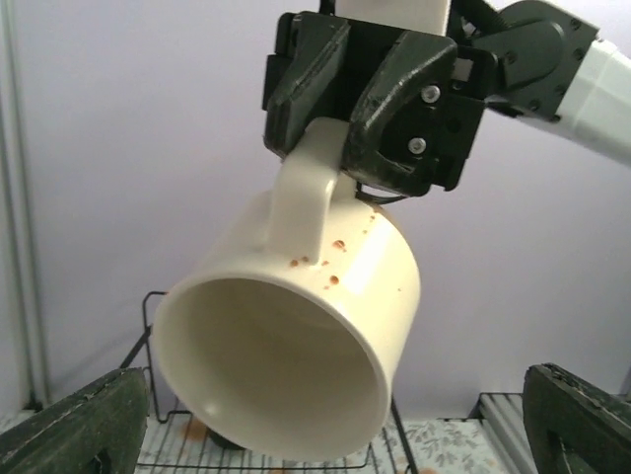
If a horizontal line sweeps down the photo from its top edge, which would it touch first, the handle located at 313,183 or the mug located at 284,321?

The handle.

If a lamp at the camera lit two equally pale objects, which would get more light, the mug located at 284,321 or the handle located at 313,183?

The handle.

